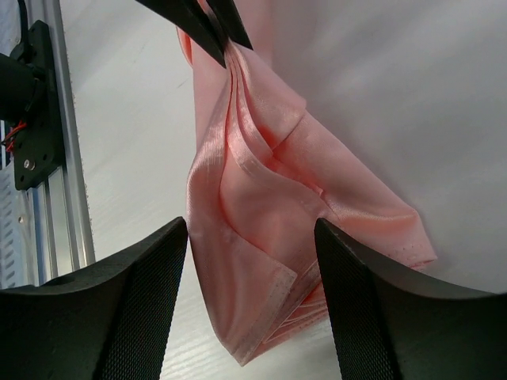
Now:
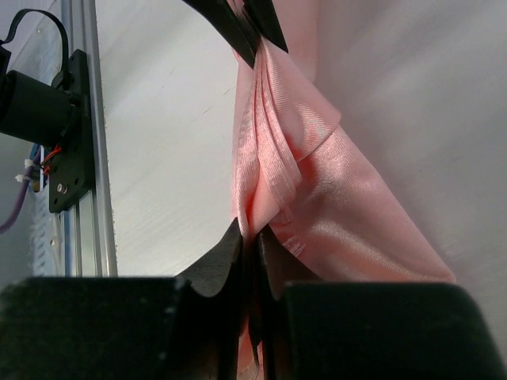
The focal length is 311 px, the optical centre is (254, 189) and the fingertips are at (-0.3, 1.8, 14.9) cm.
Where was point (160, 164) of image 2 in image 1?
[134, 138]
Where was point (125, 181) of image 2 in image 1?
[97, 156]
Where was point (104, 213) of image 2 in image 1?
[76, 188]
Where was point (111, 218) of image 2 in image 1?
[84, 192]
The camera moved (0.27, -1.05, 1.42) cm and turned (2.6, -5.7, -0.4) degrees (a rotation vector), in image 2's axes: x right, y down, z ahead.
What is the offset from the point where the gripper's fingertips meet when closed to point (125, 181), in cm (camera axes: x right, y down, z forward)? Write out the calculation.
Match in image 1: (97, 156)
Lens distortion: small, but there's too little parallax to triangulate reliably
Depth ≈ 26.2 cm
Right of the camera = (x - centre x) × depth / focal length = (125 - 254) × 26.2 / 311 = -10.9 cm
Down from the camera = (y - centre y) × depth / focal length = (181 - 189) × 26.2 / 311 = -0.7 cm
Offset = (right, down, depth) - fingertips = (-10.9, -0.7, 26.2) - (-0.3, 1.8, 14.9) = (-10.6, -2.5, 11.3) cm
Would closing now pinch that exact spot? no
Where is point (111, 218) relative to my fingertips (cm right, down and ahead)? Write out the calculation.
Match in image 1: (84, 192)
Lens distortion: small
Corrected for the turn = (84, 192) rotated by (-2.6, 5.7, 0.4) degrees = (122, 205)
Shift in y = 205 - 218 = -13 px
Pixels from centre = 205 - 189 = 16 px
Depth = (focal length × move down - pixels from centre × move ahead) / shift = (311 × (-1.05) - 16 × 1.42) / (-13) = (-326.55 - 22.72) / (-13) = -349.27 / (-13) = 26.9 cm
Right of the camera = (x - centre x) × depth / focal length = (111 - 254) × 26.9 / 311 = -12.4 cm
Down from the camera = (y - centre y) × depth / focal length = (218 - 189) × 26.9 / 311 = 2.5 cm
Offset = (right, down, depth) - fingertips = (-12.4, 2.5, 26.9) - (-0.3, 1.8, 14.9) = (-12.1, 0.7, 12.0) cm
Would closing now pinch that exact spot? no
